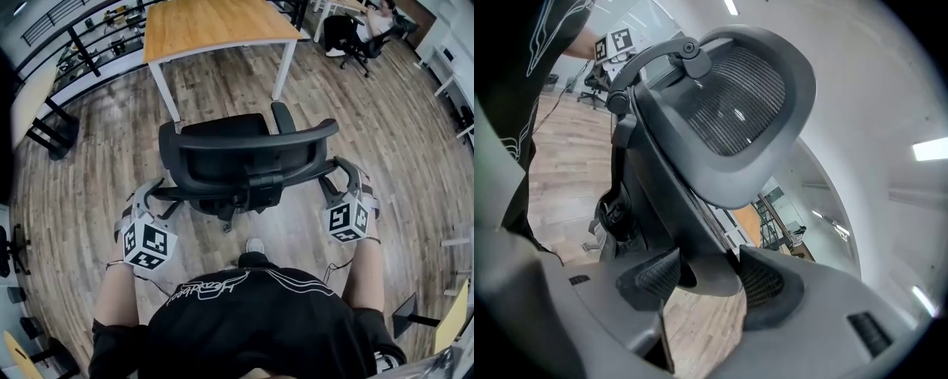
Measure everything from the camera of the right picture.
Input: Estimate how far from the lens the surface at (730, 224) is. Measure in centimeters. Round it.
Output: approx. 231 cm
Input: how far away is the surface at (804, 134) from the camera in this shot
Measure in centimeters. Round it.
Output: approx. 155 cm
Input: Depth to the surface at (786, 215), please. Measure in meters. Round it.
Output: approx. 5.59 m
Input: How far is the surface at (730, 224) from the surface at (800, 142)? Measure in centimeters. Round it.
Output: approx. 214 cm
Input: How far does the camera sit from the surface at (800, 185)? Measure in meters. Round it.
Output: approx. 5.35 m
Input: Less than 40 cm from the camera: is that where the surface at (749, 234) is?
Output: no
